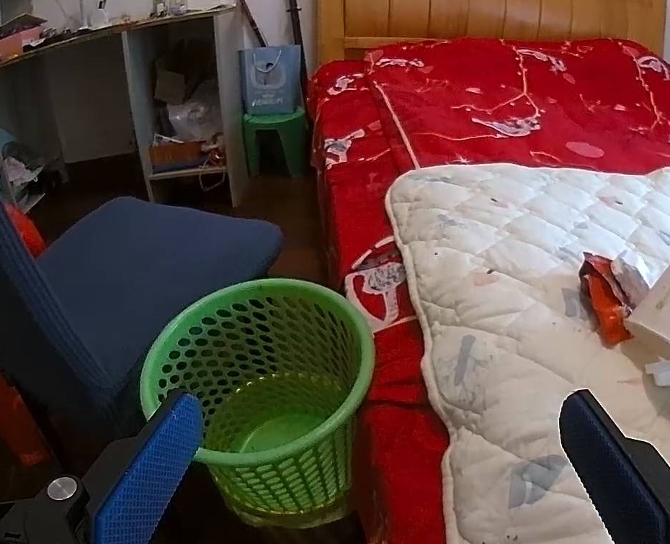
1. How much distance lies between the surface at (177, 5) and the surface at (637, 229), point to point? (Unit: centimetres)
~191.1 centimetres
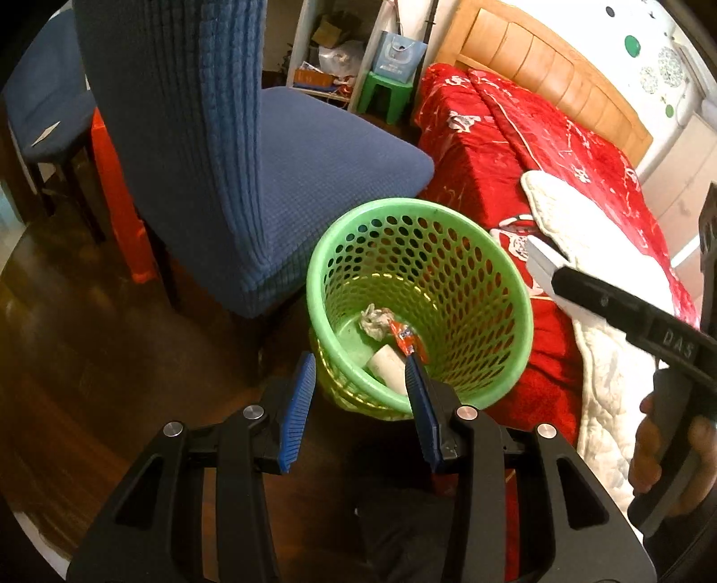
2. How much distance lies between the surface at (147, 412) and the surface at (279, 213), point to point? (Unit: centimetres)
~60.5 centimetres
